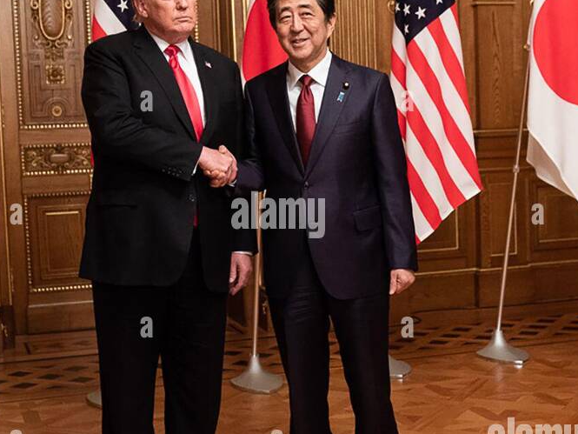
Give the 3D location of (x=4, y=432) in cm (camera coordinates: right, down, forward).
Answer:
(-123, 93, 475)

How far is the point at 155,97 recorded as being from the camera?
10.6 feet

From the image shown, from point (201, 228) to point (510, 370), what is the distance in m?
2.91

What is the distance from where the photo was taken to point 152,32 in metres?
3.29

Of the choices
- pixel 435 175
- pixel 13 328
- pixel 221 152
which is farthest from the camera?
pixel 13 328

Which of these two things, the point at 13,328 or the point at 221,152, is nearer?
the point at 221,152

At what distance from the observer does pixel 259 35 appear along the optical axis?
18.1ft

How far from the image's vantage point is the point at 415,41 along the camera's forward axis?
18.7 feet

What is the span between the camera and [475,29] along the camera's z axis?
733 cm

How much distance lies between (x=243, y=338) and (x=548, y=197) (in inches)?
95.1

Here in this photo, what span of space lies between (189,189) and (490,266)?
4484 millimetres

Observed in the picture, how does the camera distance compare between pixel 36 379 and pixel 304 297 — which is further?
pixel 36 379

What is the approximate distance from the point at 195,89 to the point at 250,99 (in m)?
0.19

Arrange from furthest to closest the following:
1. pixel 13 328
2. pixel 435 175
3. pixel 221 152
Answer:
pixel 13 328
pixel 435 175
pixel 221 152

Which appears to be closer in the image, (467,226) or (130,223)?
(130,223)

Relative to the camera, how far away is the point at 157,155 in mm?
3100

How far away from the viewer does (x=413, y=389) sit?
211 inches

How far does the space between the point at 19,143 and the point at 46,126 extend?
198 millimetres

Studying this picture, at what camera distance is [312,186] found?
10.7 feet

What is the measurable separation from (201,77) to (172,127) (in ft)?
0.65

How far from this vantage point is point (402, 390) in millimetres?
5331

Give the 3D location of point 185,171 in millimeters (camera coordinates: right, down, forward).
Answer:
(-290, -126, 3105)

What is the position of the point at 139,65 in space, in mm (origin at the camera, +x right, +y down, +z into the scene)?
(-435, -439, 3228)
